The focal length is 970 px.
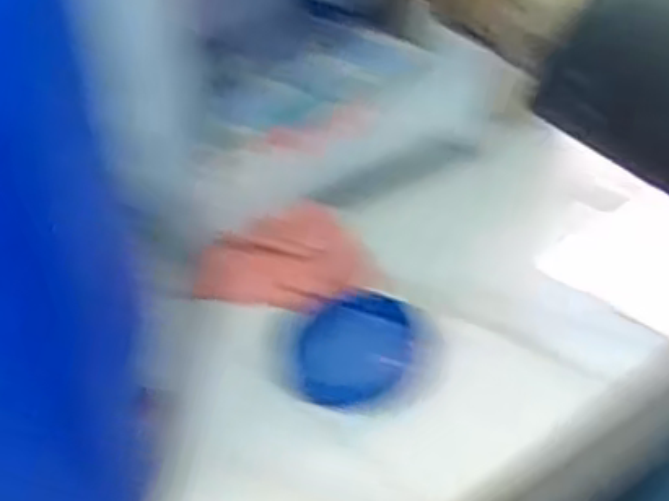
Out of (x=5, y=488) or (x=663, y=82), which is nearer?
(x=663, y=82)

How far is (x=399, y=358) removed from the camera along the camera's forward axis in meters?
0.751

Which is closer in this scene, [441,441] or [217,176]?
[441,441]

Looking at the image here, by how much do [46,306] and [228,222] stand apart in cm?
31.5

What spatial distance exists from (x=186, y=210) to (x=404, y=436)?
31.6cm

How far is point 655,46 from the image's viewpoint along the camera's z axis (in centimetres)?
17.3

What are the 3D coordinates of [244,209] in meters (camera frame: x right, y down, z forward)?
(-0.084, -0.038, 0.925)

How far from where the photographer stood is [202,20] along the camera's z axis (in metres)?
0.845

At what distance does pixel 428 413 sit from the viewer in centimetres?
71.1

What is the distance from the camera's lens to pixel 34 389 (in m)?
0.627

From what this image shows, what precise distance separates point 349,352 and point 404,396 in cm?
6.3

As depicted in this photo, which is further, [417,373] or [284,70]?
[284,70]

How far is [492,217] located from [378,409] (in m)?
0.402

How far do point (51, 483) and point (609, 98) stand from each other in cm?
55.6

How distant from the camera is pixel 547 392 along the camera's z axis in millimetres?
723

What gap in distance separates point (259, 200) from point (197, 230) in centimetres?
6.8

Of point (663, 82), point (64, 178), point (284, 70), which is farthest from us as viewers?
point (284, 70)

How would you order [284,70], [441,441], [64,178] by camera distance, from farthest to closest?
[284,70], [441,441], [64,178]

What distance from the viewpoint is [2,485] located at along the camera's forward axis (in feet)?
2.106

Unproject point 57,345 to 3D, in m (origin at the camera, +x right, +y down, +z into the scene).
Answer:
(-0.177, 0.062, 0.623)

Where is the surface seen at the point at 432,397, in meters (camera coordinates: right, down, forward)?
(0.073, 0.111, 0.720)

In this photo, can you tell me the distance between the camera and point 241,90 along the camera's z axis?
2.903ft

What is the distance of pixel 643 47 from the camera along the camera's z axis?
0.174 m
